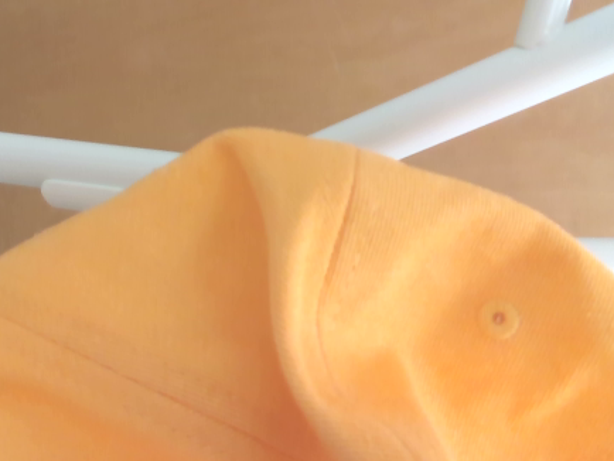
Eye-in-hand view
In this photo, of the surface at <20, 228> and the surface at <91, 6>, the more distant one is the surface at <20, 228>.
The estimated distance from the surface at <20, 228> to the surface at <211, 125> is 0.47 metres.
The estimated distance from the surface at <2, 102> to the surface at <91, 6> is 0.27 metres.
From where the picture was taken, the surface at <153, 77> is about 1.54 metres away.
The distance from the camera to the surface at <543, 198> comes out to 1.57 metres.
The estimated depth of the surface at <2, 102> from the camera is 1.60 metres.
